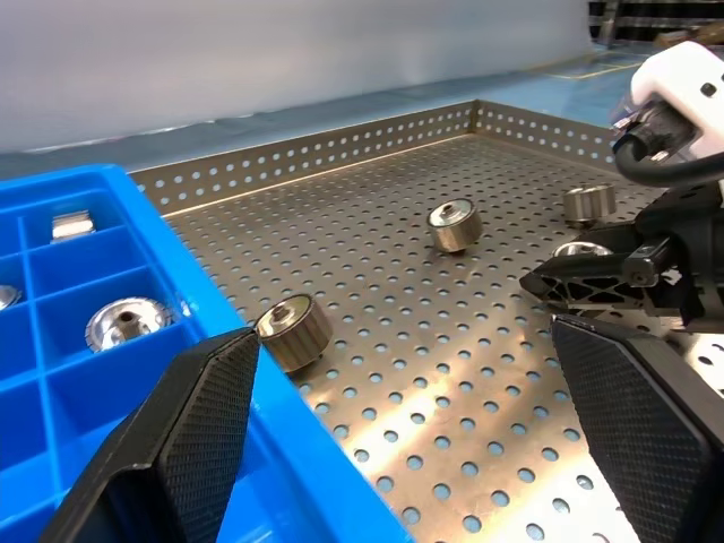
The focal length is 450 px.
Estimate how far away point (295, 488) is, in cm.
11.8
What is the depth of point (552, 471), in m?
0.177
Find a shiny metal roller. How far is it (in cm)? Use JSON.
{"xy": [454, 221], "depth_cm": 31.1}
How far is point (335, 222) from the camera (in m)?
0.361
